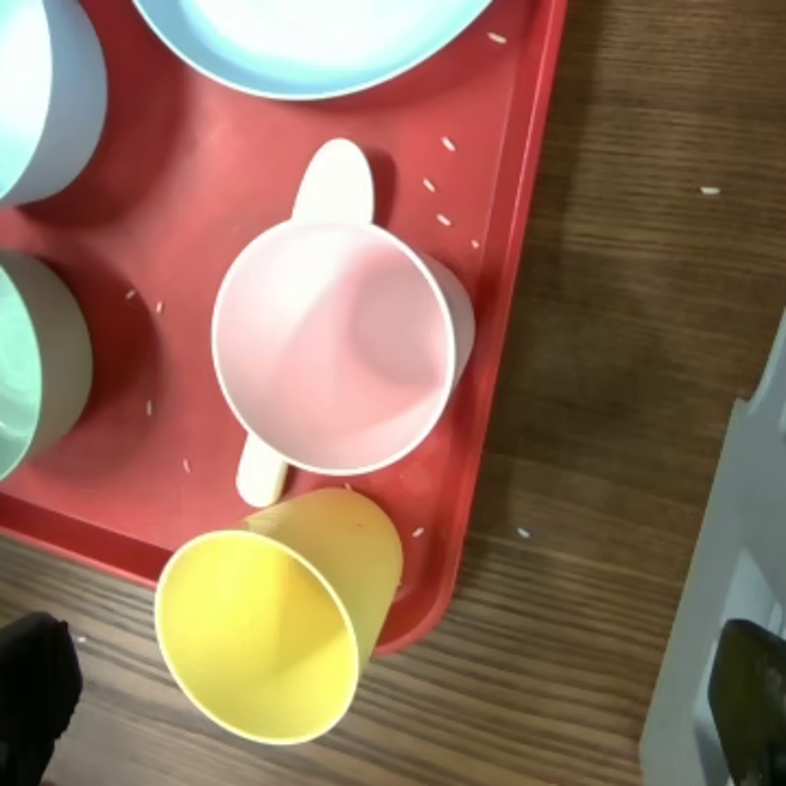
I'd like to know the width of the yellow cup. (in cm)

~7.5 centimetres.

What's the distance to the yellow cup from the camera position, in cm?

~29.2 centimetres.

